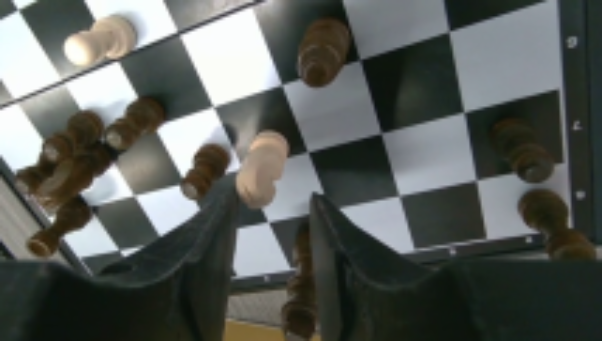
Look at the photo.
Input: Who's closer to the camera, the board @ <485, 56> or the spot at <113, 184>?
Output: board @ <485, 56>
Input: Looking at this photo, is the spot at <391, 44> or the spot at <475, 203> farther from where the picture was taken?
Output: spot at <475, 203>
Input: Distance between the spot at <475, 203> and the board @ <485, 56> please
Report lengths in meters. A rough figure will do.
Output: 0.06
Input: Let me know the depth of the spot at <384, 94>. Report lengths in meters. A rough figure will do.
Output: 0.15
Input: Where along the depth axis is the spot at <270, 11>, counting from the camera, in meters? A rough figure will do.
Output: 0.14
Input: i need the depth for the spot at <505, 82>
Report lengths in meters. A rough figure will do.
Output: 0.14
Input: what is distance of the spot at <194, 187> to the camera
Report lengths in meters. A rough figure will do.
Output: 0.15
